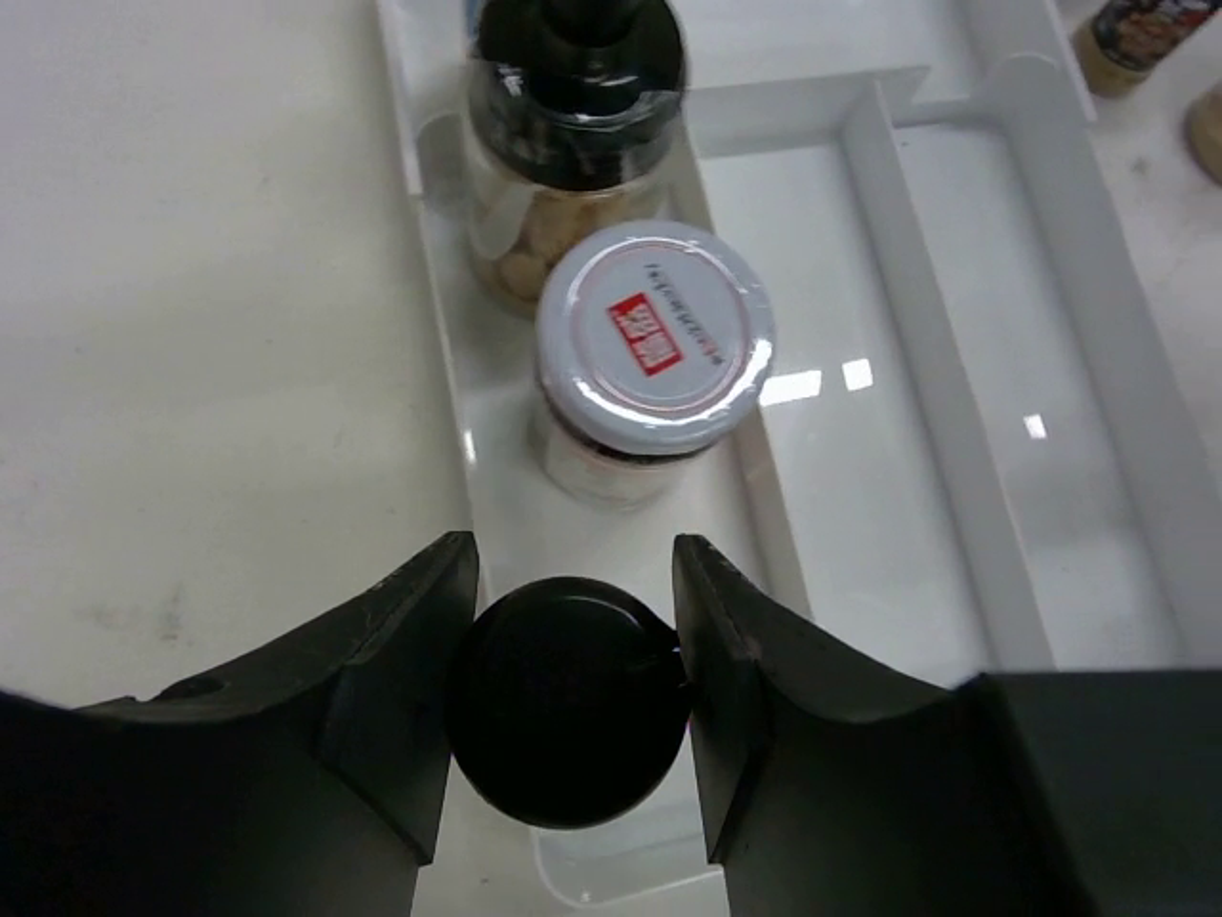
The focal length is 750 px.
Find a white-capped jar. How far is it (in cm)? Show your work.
Position in the image: (655, 335)
Edges: (537, 357), (770, 369)
Apparent size = √((770 - 537)² + (369 - 357)²) = 233 px
Physical size ≈ 5.9 cm
Distance = focal length × physical size / apparent size = 750 × 5.9 / 233 = 19.0 cm
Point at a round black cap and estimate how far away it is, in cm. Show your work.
Position in the image: (566, 696)
Edges: (520, 820), (613, 588)
Apparent size = √((613 - 520)² + (820 - 588)²) = 250 px
Physical size ≈ 3.9 cm
Distance = focal length × physical size / apparent size = 750 × 3.9 / 250 = 11.7 cm
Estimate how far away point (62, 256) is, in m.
0.275
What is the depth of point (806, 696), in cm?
6.7
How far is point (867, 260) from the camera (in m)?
0.310
